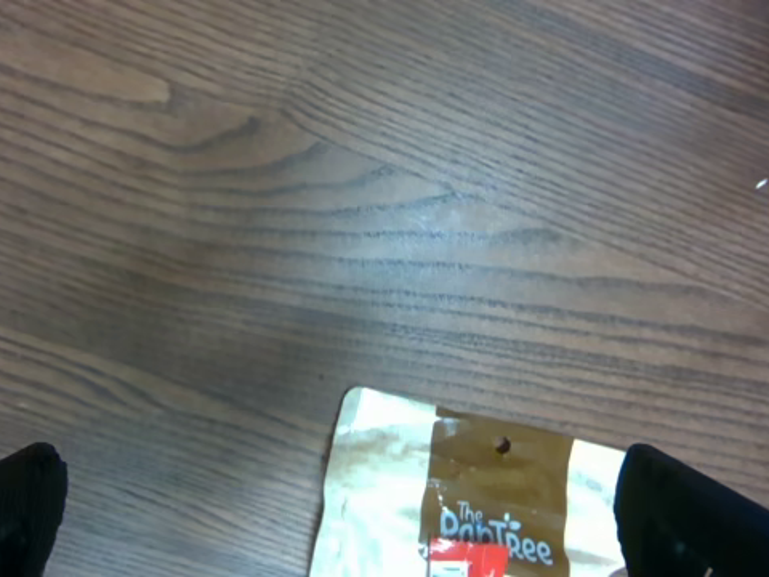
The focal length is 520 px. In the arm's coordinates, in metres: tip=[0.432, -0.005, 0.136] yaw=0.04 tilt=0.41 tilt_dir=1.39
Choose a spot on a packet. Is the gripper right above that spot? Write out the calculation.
Packet: at (439, 473)
Where the gripper would land: (302, 344)
Offset right in the image ≈ 0.066 m
Offset up in the image ≈ -0.062 m
Image right, in the arm's axes = (cos(yaw), sin(yaw)) = (cos(0.04), sin(0.04)) = (0.999, 0.040)
Image up, in the arm's axes = (-sin(yaw), cos(yaw)) = (-0.040, 0.999)
Move = offset right · image right + offset up · image up = 0.066 · (0.999, 0.040) + (-0.062) · (-0.040, 0.999) = (0.068, -0.059) m
Target = tip + move = (0.432, -0.005) + (0.068, -0.059) = (0.500, -0.064) m
Distance to move = √(0.068² + (-0.059)²) = 0.090 m
Lined up (within 0.02 m)? 0.090 ≥ 0.02, so no
